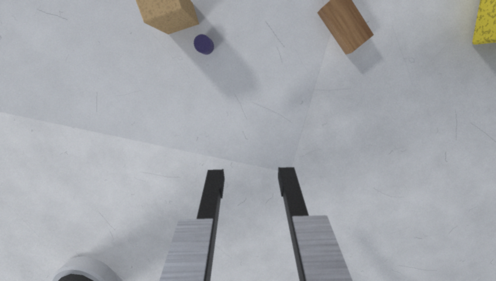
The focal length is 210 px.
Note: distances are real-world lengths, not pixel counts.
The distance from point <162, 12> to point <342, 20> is 16.4 cm.
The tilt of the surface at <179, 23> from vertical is 0°.
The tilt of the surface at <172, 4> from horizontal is 0°.
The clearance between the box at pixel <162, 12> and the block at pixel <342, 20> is 12.2 cm.
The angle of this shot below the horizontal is 73°.
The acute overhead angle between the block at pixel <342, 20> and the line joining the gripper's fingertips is 52°.
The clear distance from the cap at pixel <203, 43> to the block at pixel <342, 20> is 11.1 cm.
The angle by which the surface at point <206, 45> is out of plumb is 89°.
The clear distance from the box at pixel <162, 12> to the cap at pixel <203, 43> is 1.3 cm.
